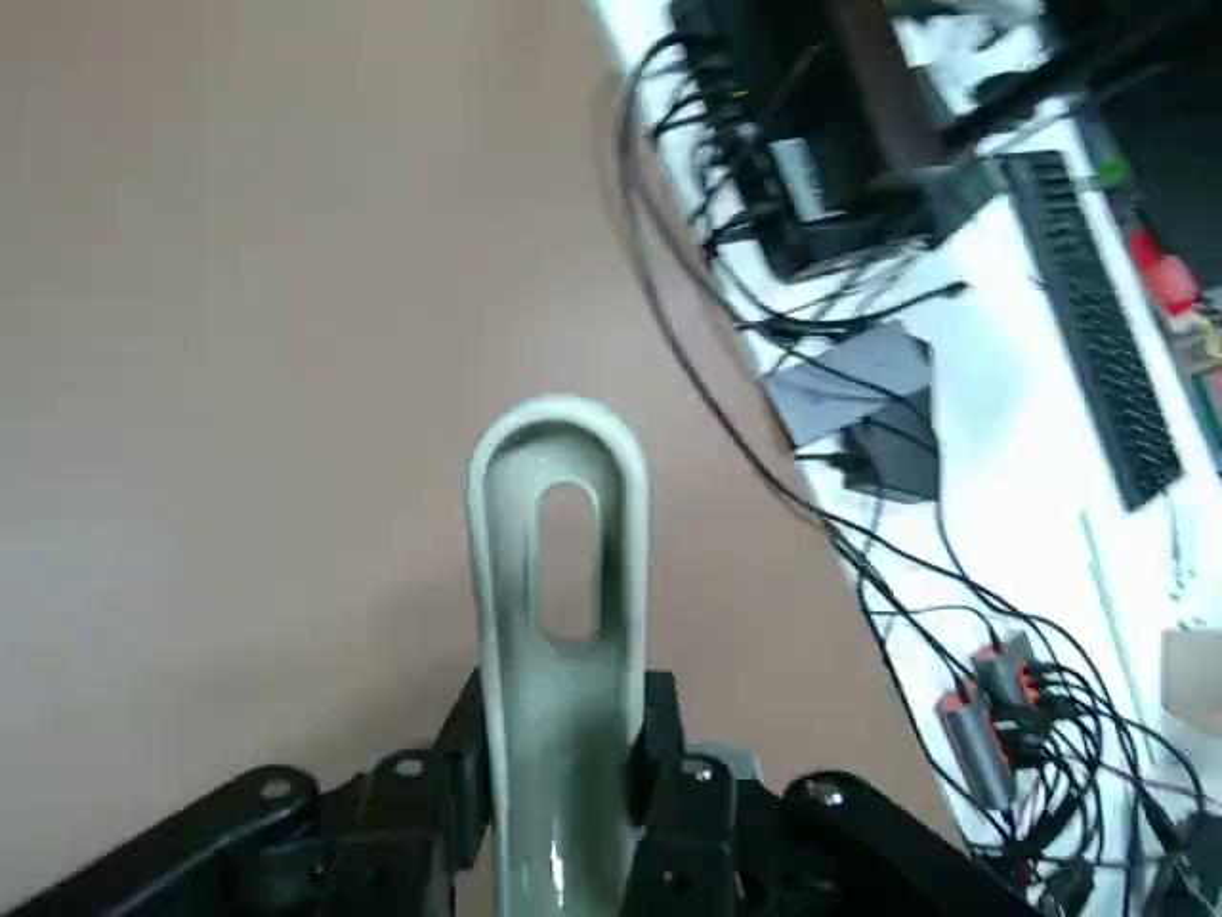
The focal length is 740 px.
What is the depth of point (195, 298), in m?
0.41
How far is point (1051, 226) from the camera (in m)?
0.87
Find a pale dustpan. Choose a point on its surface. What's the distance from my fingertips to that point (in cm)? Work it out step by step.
Where the fingertips would meet: at (575, 709), depth ≈ 15.6 cm
Pale dustpan: at (566, 705), depth ≈ 13.8 cm
Ahead = object depth - fingertip depth = 13.8 - 15.6 = -1.8 cm
Right of the fingertips ≈ -0.1 cm
Down from the fingertips ≈ -0.6 cm
Straight-line distance = sqrt(ahead^2 + right^2 + down^2) = sqrt((-1.8)^2 + (-0.1)^2 + (-0.6)^2) = 1.9 cm
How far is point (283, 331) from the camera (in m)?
0.42
